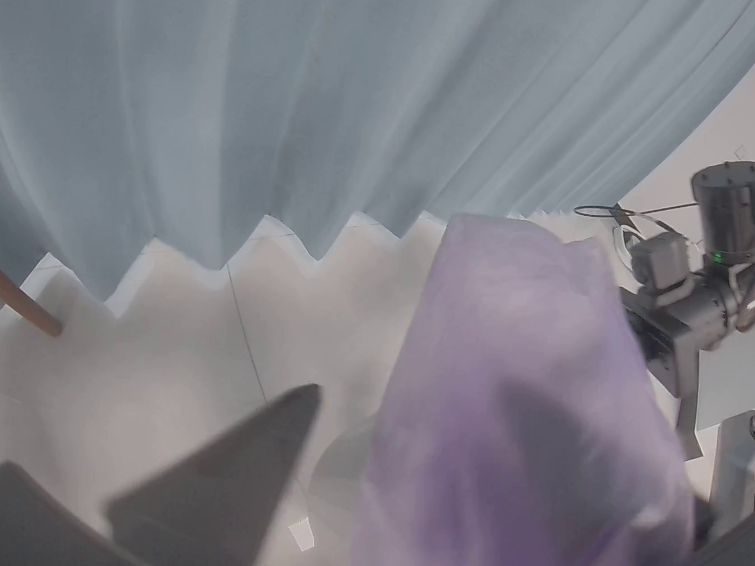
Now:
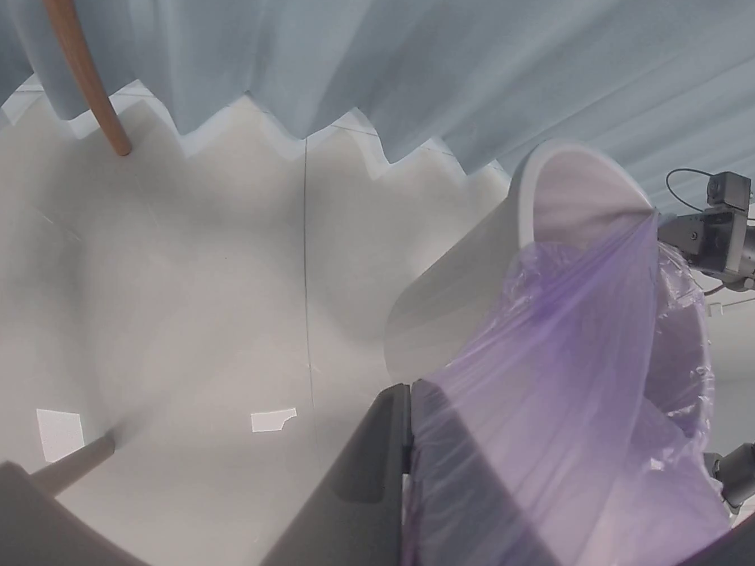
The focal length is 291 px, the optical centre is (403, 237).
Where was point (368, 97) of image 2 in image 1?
[273, 202]
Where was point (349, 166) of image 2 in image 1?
[278, 274]
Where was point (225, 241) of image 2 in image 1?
[178, 395]
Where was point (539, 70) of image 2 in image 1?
[429, 118]
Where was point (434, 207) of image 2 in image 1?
[378, 282]
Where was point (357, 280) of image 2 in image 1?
[322, 389]
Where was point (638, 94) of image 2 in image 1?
[534, 100]
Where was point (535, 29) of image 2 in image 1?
[402, 88]
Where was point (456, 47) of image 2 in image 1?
[335, 129]
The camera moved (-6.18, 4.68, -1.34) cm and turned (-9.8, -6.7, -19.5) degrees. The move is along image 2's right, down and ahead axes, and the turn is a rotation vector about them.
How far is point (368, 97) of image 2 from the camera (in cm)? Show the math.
Same point in image 1: (273, 202)
Lens distortion: too large to triangulate
Depth ≈ 52.9 cm
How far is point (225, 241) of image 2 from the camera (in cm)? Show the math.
Same point in image 1: (178, 395)
Lens distortion: too large to triangulate
Depth ≈ 40.0 cm
